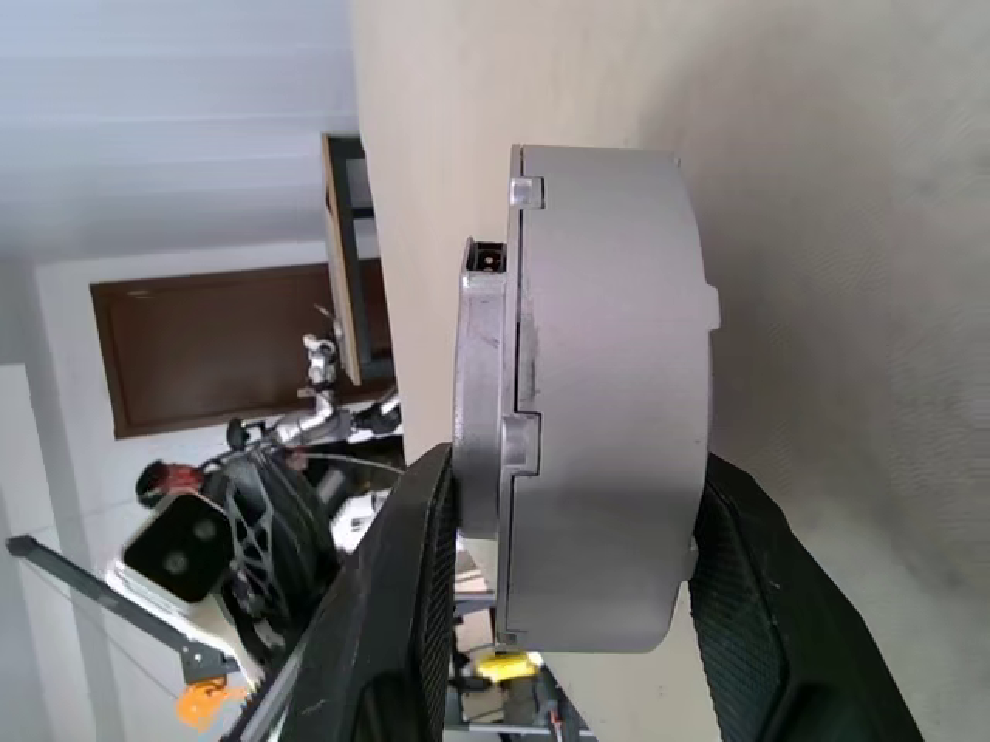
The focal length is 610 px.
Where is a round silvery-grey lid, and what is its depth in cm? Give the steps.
Pixel: (481, 418)
Opposite edges: (568, 649), (599, 149)
Size in the image = √((599 - 568)² + (649 - 149)²) = 501 px
Actual size ≈ 7.5 cm
Distance from the camera = focal length × actual size / size in the image = 610 × 7.5 / 501 = 9.1 cm
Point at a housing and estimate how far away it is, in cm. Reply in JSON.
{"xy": [611, 387], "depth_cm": 7.3}
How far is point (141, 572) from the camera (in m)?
0.253
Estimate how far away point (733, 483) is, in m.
0.080
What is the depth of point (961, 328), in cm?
8.3
